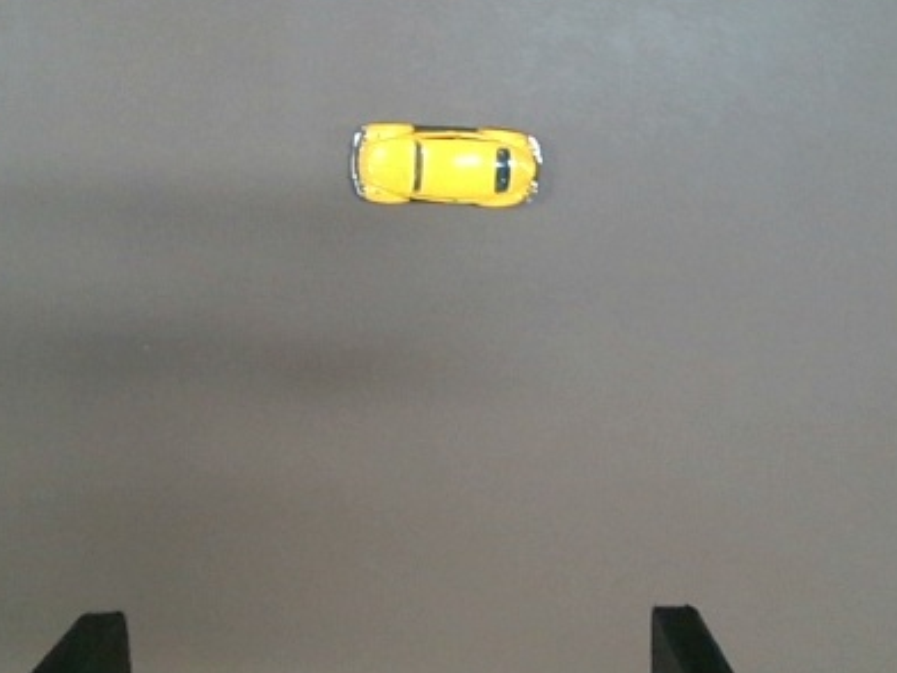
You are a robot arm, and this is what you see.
The forward offset of the yellow beetle car at (x=403, y=163) from the gripper's fingertips along the gripper's axis is 36 cm.
Seen from the hand camera, aiming at the yellow beetle car at (x=403, y=163) calls for a shift up.
